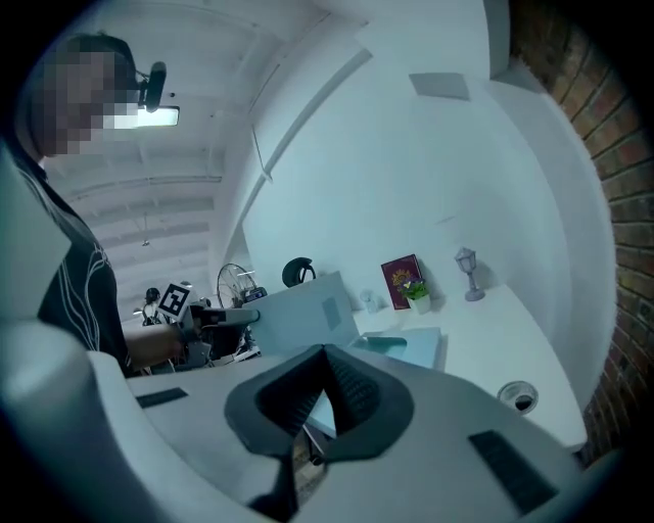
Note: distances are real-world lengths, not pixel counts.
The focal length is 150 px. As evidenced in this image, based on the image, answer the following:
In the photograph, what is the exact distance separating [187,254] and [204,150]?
10.261 feet

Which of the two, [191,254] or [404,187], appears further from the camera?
[191,254]

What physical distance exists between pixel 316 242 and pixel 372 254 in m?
0.41

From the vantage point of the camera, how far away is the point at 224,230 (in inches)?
98.96

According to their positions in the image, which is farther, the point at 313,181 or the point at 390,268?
the point at 313,181

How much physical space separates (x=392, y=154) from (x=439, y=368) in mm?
791

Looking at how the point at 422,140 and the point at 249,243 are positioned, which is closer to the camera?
the point at 422,140

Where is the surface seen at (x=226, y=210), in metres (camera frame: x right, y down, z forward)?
(-1.719, -0.926, 2.263)

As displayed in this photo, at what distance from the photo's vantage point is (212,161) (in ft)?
6.53

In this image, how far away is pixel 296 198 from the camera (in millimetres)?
1072

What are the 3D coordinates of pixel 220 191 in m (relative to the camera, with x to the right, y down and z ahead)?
(-2.059, -1.419, 2.438)

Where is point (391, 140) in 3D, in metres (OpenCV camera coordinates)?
(0.294, -0.571, 0.559)

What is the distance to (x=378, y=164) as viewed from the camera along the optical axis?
0.63 m

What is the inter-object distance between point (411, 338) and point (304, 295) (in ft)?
0.94

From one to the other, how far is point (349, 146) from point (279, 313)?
86.9 cm

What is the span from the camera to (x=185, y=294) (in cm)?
21.6

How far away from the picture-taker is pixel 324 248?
97.8 cm

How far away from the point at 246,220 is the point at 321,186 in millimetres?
1383

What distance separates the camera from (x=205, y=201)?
2.89 meters

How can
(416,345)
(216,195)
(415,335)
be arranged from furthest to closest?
(216,195) > (415,335) > (416,345)

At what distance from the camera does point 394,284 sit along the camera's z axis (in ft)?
2.11

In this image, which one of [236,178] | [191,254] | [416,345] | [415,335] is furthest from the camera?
[191,254]

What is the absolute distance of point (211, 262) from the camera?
4.35 metres
